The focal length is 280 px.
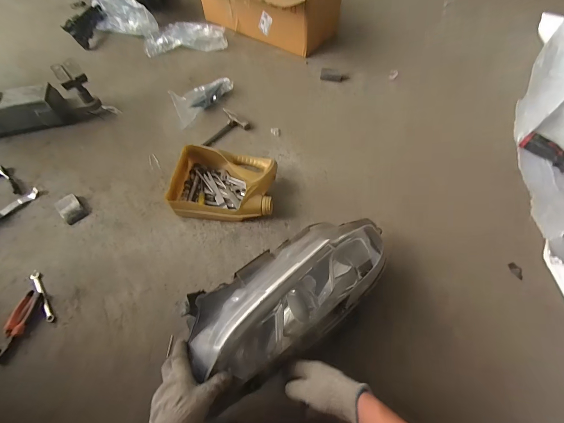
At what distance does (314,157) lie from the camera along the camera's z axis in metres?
0.946

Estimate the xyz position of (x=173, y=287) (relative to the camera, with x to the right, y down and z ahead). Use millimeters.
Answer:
(-277, 195, 722)

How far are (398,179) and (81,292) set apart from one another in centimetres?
94.6

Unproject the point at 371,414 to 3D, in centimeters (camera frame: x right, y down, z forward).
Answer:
(12.2, 27.6, 38.5)

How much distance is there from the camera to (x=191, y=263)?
2.485 ft

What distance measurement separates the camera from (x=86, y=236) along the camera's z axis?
2.653ft

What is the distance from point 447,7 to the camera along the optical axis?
161.0cm

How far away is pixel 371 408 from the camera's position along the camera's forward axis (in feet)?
1.276

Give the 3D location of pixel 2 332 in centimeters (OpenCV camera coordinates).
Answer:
(-65.5, 28.3, 66.2)

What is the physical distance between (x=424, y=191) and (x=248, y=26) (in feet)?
3.561

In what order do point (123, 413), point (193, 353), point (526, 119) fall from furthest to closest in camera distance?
point (526, 119) → point (123, 413) → point (193, 353)

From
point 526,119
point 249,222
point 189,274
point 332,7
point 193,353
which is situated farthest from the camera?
point 332,7

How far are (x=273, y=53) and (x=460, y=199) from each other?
3.238ft

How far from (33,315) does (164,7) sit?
1821mm

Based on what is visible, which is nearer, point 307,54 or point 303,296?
point 303,296

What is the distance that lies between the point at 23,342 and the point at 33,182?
51.6cm

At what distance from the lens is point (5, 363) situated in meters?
0.639

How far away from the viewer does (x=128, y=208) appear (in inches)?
34.09

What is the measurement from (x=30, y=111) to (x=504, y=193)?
1557 millimetres

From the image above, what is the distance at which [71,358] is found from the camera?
652 mm

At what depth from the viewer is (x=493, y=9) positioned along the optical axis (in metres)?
1.478

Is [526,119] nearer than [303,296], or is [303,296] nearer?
[303,296]

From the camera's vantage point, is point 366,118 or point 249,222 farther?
point 366,118
